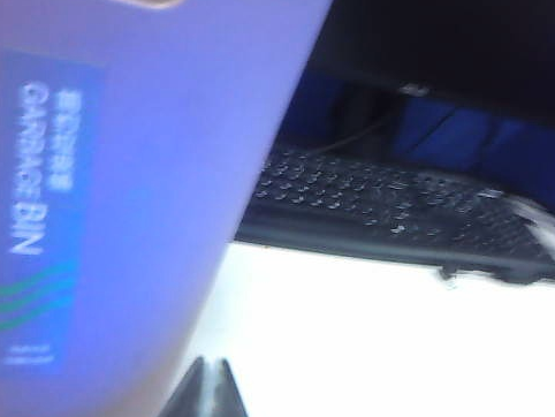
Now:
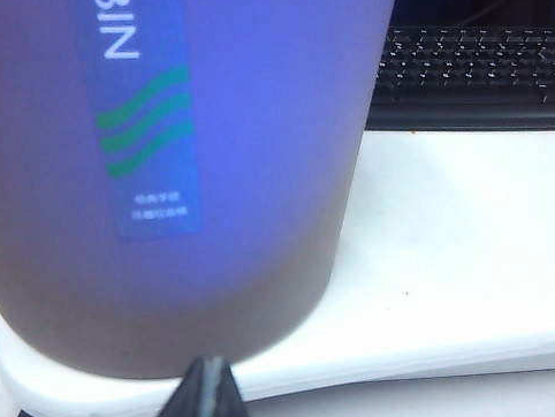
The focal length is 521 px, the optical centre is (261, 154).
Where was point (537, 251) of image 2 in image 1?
[337, 379]
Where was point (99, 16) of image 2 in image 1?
[14, 226]
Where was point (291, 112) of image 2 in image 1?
[154, 291]
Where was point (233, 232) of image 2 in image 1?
[88, 375]
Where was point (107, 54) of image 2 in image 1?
[13, 250]
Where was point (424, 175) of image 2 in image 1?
[264, 296]
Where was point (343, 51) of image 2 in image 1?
[202, 247]
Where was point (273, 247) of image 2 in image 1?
[120, 384]
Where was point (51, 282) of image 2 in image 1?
out of view
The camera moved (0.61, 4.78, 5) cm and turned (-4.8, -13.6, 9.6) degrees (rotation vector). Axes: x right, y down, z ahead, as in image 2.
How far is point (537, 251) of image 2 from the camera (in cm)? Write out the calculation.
Same point in image 1: (337, 379)
Lens distortion: small
With the camera's turn undone = (337, 379) rotated by (4.8, 13.6, -9.6) degrees = (501, 316)
Disparity in y = 316 - 251 = 65 px
Pixels from centre = 316 - 154 = 162 px
Depth = (focal length × move down - pixels from centre × move ahead) / disparity = (521 × 4.78 - 162 × 5) / 65 = (2490.38 - 810) / 65 = 1680.38 / 65 = 25.9 cm
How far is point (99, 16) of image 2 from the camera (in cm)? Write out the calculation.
Same point in image 1: (14, 226)
Lens distortion: small
With the camera's turn undone = (14, 226) rotated by (4.8, 13.6, -9.6) degrees = (164, 205)
Disparity in y = 205 - 16 = 189 px
Pixels from centre = 205 - 154 = 51 px
Depth = (focal length × move down - pixels from centre × move ahead) / disparity = (521 × 4.78 - 51 × 5) / 189 = (2490.38 - 255) / 189 = 2235.38 / 189 = 11.8 cm
